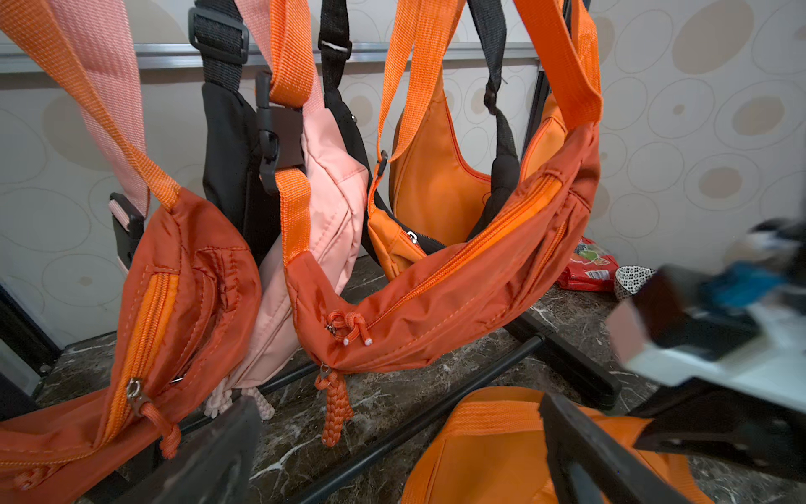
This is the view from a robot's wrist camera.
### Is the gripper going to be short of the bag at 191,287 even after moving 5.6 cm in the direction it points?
yes

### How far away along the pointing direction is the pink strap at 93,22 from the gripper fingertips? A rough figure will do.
approx. 13 cm

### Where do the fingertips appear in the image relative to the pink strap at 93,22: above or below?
below

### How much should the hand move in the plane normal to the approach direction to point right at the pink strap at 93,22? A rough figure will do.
left: 17 cm / up: 12 cm

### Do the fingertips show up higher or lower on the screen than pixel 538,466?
higher

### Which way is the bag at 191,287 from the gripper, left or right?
left

